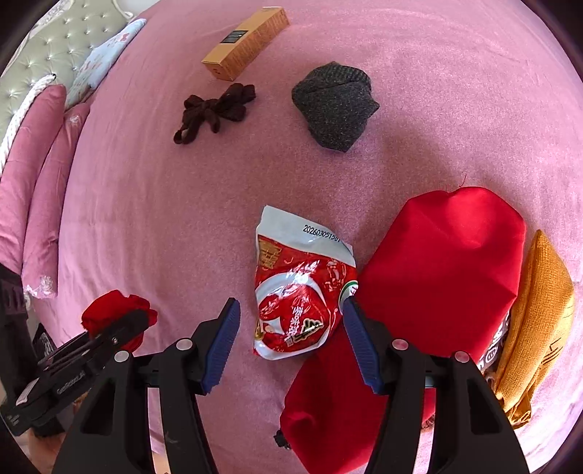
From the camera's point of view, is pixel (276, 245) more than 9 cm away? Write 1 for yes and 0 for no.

1

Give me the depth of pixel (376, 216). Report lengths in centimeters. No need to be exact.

Roughly 15 cm.

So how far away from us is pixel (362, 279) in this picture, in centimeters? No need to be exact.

I'd say 13 cm.

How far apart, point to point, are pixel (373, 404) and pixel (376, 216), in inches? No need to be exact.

Roughly 5 in in a straight line.

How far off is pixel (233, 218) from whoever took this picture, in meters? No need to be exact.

Somewhere near 0.18 m.

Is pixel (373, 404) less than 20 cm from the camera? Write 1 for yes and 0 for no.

1

